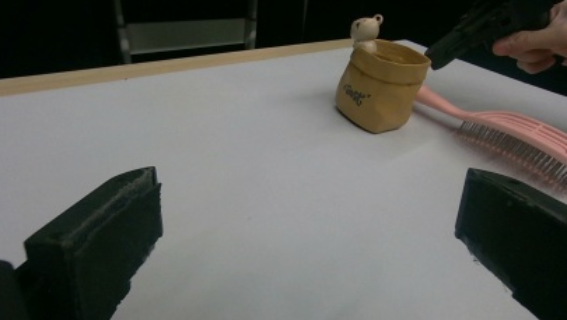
Let me know the depth of the point at [93, 207]. [centimetres] Use a full sentence.
The camera sees the point at [93, 207] at a depth of 6.3 cm.

What's the distance from my viewpoint to the point at [269, 27]? [centimetres] Use a full sentence.
The distance from the camera to the point at [269, 27] is 200.5 cm.

Camera distance of the point at [25, 102]? [centimetres] Use a full sentence.
The distance between the lens and the point at [25, 102] is 28.7 cm.

Is the point at [100, 150] farther from the camera than the point at [126, 308]? Answer yes or no.
yes

The point at [144, 9] — depth? [centimetres] Use a full sentence.
From the lens, the point at [144, 9] is about 146.8 cm away.

Guess how far the point at [227, 161] is from the lens. [centimetres] Use a full sentence.
In this image, the depth of the point at [227, 161] is roughly 25.8 cm.

Distance, the point at [126, 308] to the point at [25, 102]? [centimetres] Use a full sentence.
The distance from the point at [126, 308] to the point at [25, 102] is 25.1 cm.

